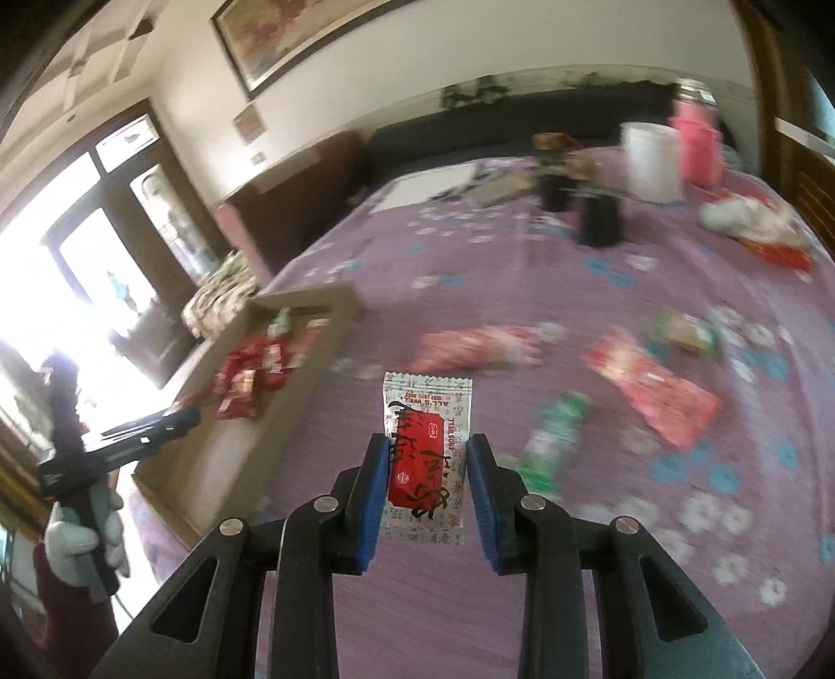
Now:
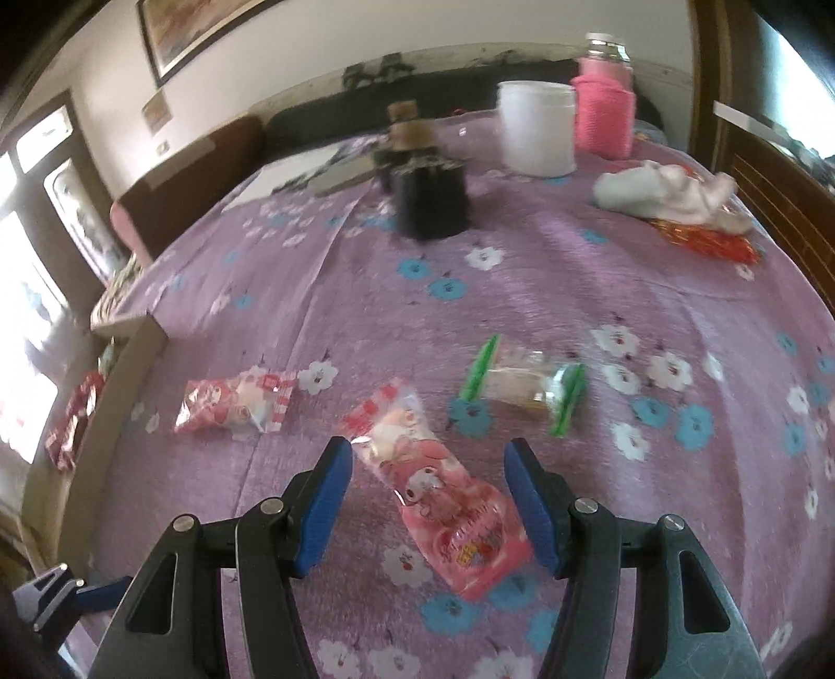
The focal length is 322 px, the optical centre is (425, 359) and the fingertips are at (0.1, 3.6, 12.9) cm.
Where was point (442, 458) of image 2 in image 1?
[656, 366]
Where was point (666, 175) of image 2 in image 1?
[749, 206]
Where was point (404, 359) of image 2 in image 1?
[609, 322]
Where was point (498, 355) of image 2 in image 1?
[667, 319]
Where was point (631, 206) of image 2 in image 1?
[728, 229]
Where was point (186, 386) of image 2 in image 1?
[422, 338]
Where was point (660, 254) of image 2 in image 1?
[748, 263]
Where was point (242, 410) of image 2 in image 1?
[500, 351]
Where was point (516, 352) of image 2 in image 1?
[678, 317]
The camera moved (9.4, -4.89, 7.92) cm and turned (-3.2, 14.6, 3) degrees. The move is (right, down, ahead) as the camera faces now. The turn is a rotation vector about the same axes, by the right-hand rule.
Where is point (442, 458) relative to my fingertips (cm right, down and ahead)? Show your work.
Same point in image 1: (656, 366)
Lens distortion: large, but it mostly cancels out here
Without the rotation = (656, 366) rotated by (3.2, -14.6, -3) degrees = (549, 340)
Parallax in y = 340 - 458 = -118 px
Pixels from centre = 340 - 359 = -19 px
Depth = (focal length * move down - pixels from centre * move ahead) / parallax = (322 * (-4.89) - (-19) * 7.92) / (-118) = (-1574.58 - (-150.48)) / (-118) = -1424.1 / (-118) = 12.1 cm
Right of the camera = (x - centre x) * depth / focal length = (442 - 425) * 12.1 / 322 = 0.6 cm
Down from the camera = (y - centre y) * depth / focal length = (458 - 359) * 12.1 / 322 = 3.7 cm
Offset = (right, down, depth) - fingertips = (0.6, 3.7, 12.1) - (0.1, 3.6, 12.9) = (0.5, 0.1, -0.8) cm
Would closing now pinch that exact spot? yes
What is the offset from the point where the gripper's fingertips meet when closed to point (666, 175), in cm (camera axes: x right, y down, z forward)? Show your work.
Same point in image 1: (749, 206)
Lens distortion: too large to triangulate
Depth: about 16.6 cm
Right of the camera: about 18.7 cm
Down from the camera: about -14.3 cm
Offset = (right, down, depth) - fingertips = (18.7, -14.3, 16.6) - (0.1, 3.6, 12.9) = (18.6, -17.9, 3.7) cm
Would closing now pinch that exact spot? no
